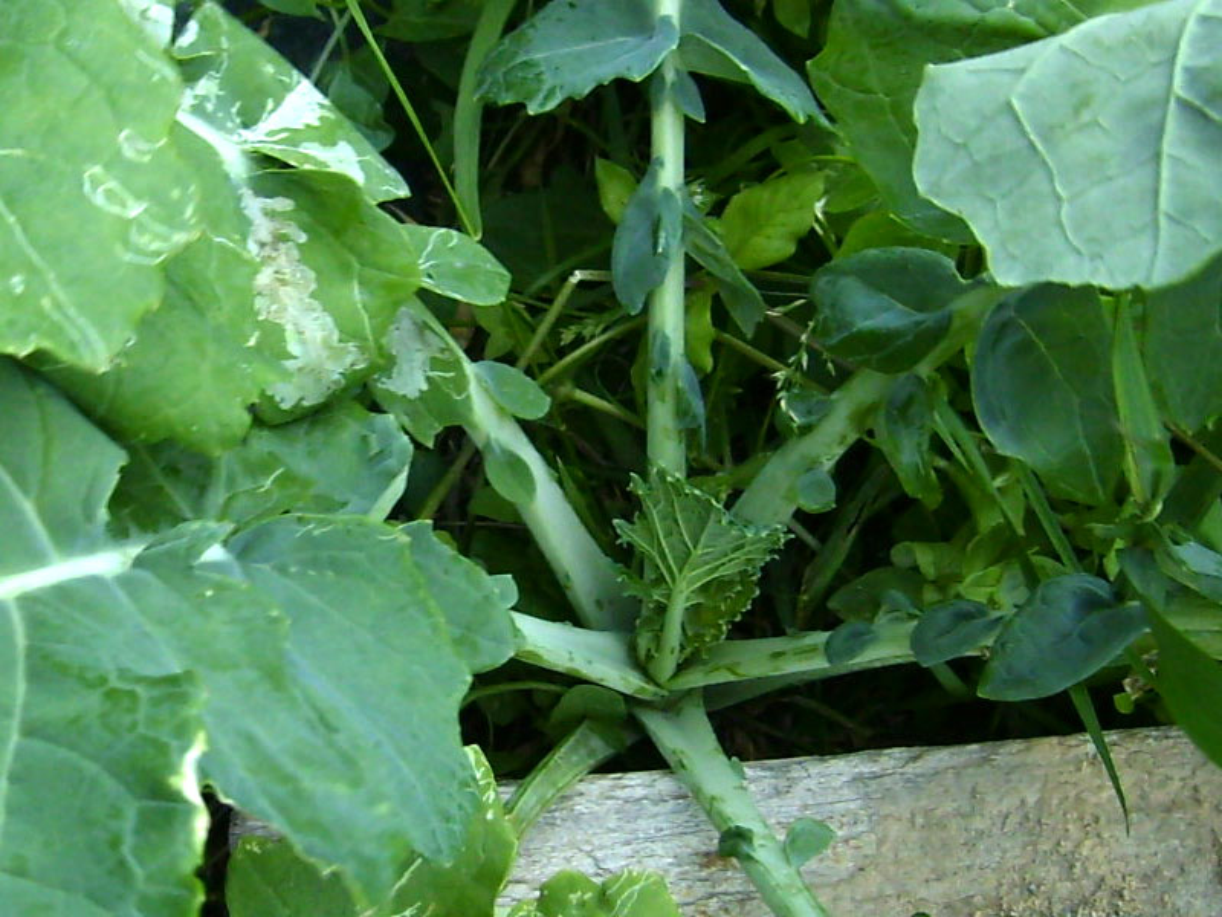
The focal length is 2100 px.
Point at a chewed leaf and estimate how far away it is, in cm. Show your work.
Pixel: (692, 561)
Opposite edges: (675, 477), (707, 645)
Size in pixels = √((707 − 675)² + (645 − 477)²) = 171 px
Physical size ≈ 6.4 cm
Distance from the camera = focal length × physical size ÷ size in pixels = 2100 × 6.4 ÷ 171 = 78.6 cm
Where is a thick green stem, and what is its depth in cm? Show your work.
Pixel: (674, 271)
Opposite edges: (665, 468), (669, 0)
Size in pixels = √((669 − 665)² + (468 − 0)²) = 468 px
Physical size ≈ 17.8 cm
Distance from the camera = focal length × physical size ÷ size in pixels = 2100 × 17.8 ÷ 468 = 79.9 cm
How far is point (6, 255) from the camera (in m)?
0.585
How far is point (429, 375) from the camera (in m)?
0.778
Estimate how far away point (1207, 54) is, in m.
0.605
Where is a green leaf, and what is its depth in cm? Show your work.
Pixel: (272, 473)
Opposite edges: (110, 503), (410, 451)
Size in pixels = √((410 − 110)² + (503 − 451)²) = 304 px
Physical size ≈ 10.3 cm
Distance from the camera = focal length × physical size ÷ size in pixels = 2100 × 10.3 ÷ 304 = 71.2 cm
